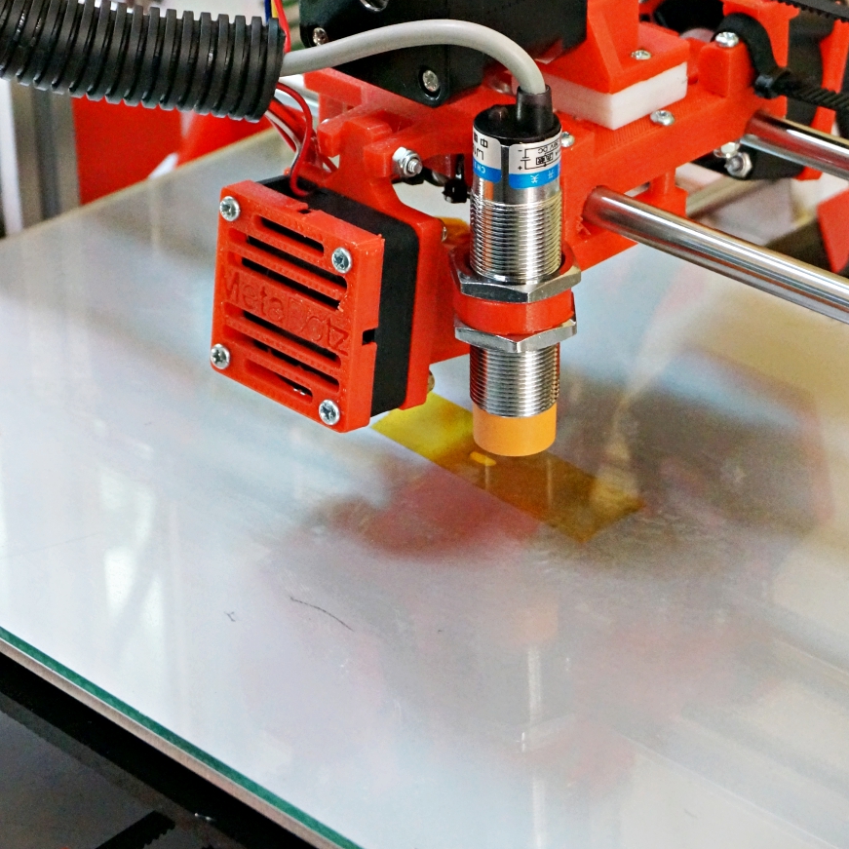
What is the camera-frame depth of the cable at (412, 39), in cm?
58.6
